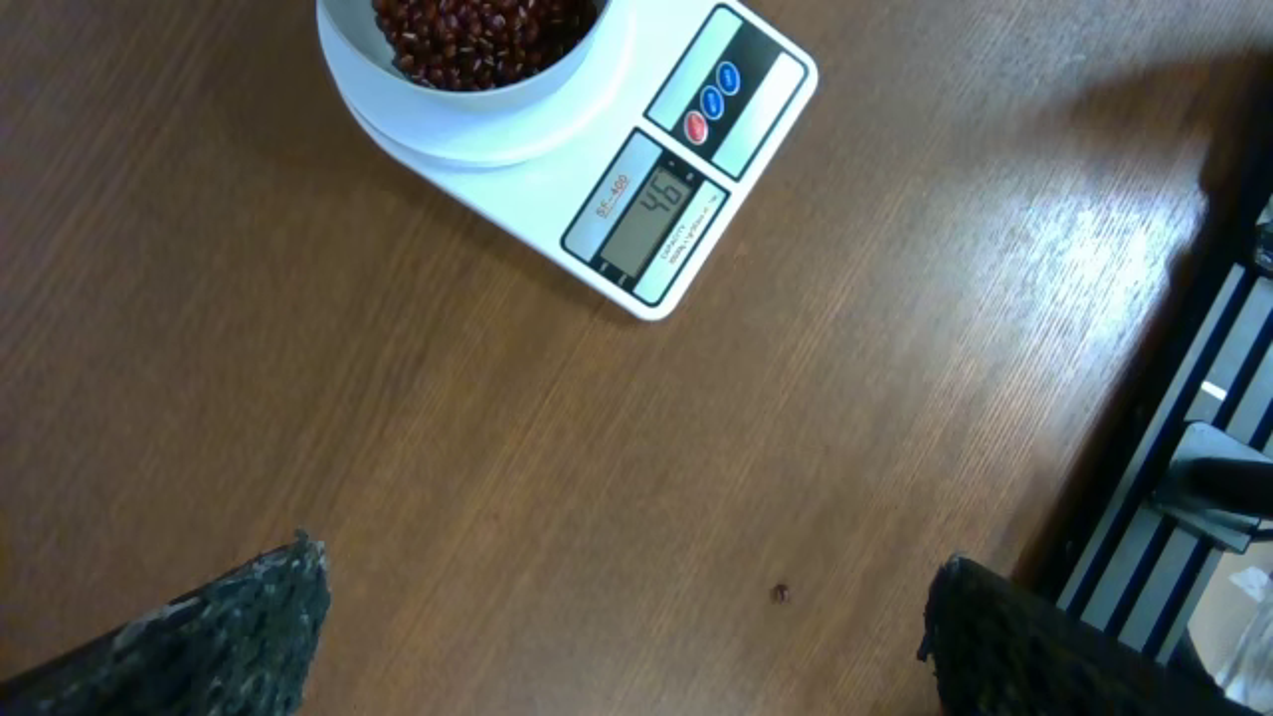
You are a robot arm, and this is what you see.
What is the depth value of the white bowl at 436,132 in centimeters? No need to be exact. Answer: 28
